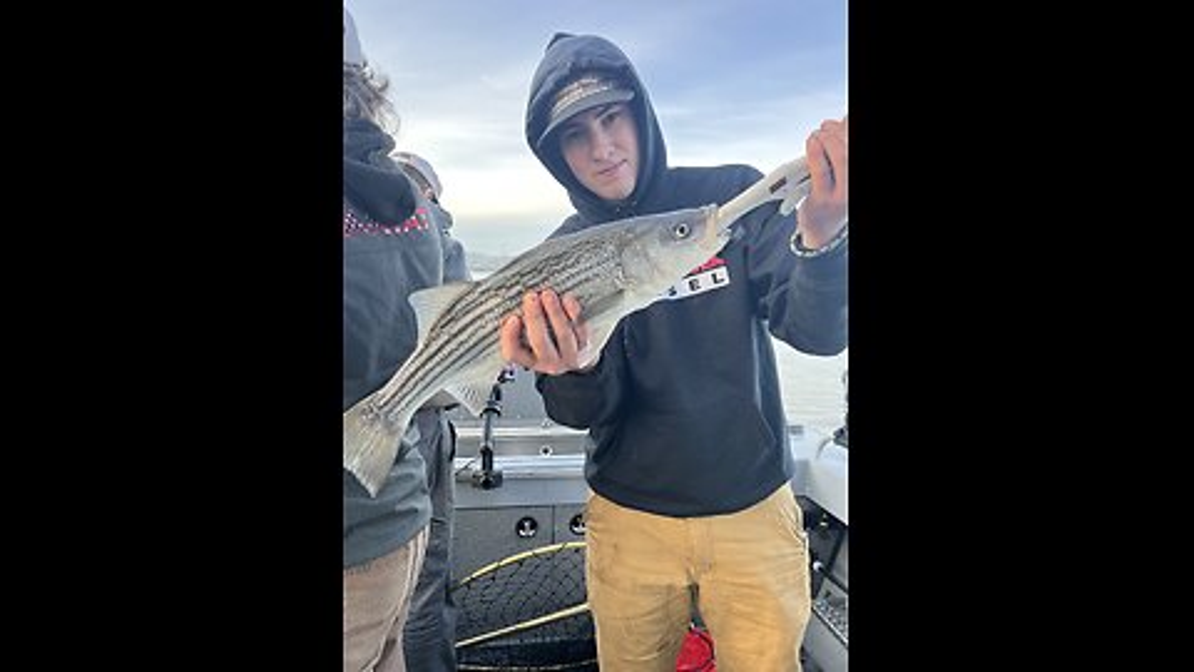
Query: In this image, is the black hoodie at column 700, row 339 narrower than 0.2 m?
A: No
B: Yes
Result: A
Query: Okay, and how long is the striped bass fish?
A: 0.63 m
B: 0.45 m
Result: A
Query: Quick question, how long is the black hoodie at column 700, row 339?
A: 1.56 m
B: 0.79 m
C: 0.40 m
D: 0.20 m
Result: B
